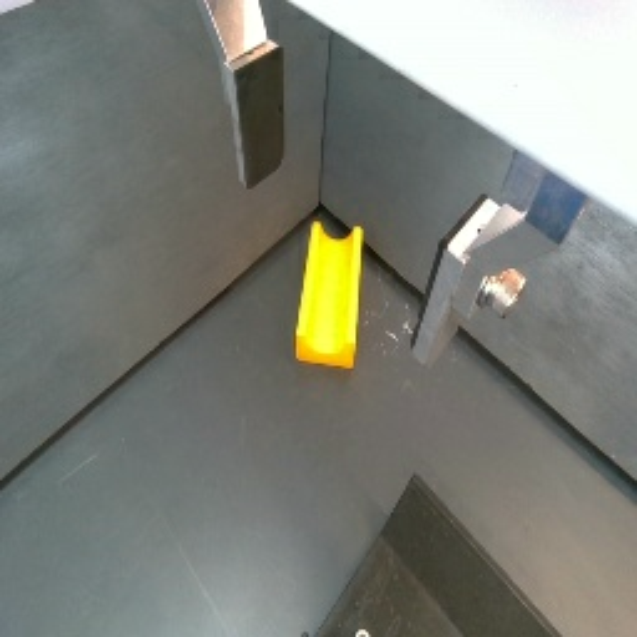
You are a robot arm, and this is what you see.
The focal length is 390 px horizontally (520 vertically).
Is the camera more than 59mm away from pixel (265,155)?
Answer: yes
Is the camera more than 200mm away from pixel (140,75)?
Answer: yes
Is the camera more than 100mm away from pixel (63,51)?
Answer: yes
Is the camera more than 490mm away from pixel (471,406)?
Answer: no
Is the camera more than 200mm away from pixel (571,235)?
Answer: yes
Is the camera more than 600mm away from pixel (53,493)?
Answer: no
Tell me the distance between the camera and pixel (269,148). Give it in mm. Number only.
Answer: 146
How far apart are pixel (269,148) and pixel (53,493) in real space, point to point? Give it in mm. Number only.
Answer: 261
